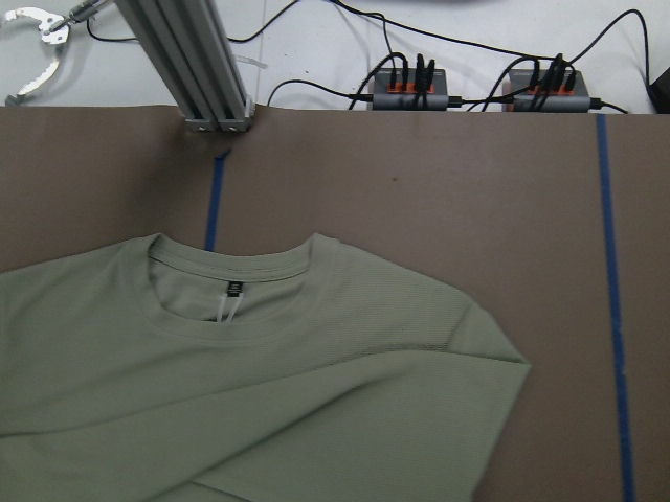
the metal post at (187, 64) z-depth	41.0 cm
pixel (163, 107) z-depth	52.9 cm
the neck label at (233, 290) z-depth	47.6 cm
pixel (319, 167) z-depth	50.7 cm
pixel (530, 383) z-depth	44.8 cm
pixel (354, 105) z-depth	61.9 cm
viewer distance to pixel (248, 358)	45.9 cm
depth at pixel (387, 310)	46.6 cm
